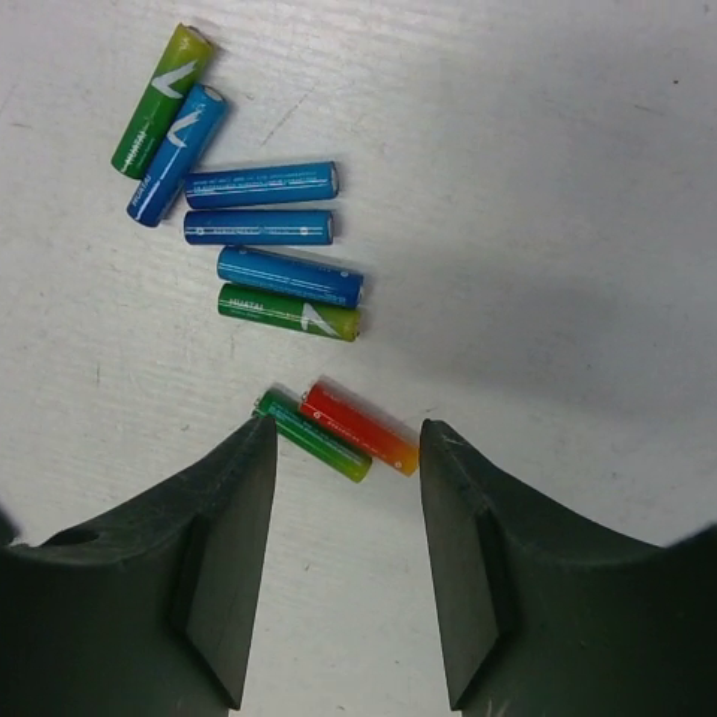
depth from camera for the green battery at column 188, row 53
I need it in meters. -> 0.152
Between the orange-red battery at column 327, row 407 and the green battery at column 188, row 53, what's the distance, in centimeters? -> 10.8
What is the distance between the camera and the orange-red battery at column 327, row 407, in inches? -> 7.5
